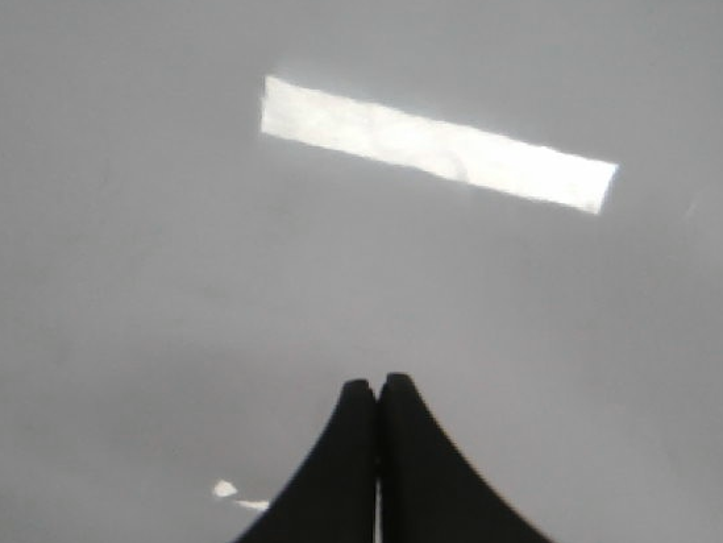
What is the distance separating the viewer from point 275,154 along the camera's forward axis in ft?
0.70

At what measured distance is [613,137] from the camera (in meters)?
0.22

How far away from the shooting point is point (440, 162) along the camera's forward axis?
214mm

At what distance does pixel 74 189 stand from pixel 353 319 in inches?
3.82

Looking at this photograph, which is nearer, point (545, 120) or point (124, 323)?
point (124, 323)

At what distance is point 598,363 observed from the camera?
19.9 centimetres

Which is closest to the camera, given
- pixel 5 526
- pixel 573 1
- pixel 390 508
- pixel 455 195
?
pixel 390 508

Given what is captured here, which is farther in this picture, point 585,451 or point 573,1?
point 573,1

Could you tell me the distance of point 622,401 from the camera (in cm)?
19.6

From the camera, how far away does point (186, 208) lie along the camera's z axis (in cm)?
20.6

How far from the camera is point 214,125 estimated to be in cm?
21.4

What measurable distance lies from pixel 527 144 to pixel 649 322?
7.0 cm

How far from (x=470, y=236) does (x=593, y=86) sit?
0.237ft

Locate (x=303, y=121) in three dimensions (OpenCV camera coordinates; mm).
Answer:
(-19, -50, 216)

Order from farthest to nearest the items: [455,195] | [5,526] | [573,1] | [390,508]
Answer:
[573,1] → [455,195] → [5,526] → [390,508]

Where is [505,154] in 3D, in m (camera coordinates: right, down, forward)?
(0.048, -0.039, 0.216)

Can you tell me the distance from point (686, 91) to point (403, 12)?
10.4cm

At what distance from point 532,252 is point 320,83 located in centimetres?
9.1

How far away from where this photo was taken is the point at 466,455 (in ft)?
0.62

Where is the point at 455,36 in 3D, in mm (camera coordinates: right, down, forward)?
(33, -83, 227)

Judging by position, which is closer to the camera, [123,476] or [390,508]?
[390,508]

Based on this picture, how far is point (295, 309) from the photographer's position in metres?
0.20
